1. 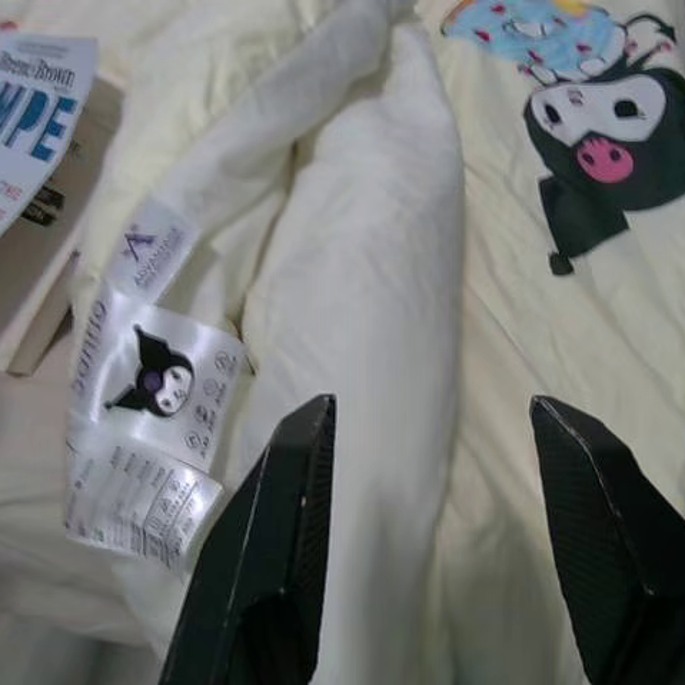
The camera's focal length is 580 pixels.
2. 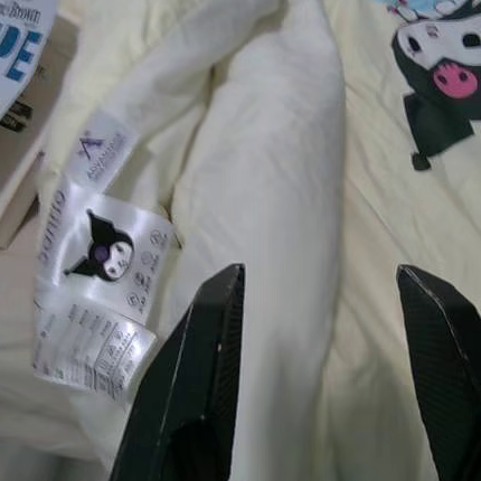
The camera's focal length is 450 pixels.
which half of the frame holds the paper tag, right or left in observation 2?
left
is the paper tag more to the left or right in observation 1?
left
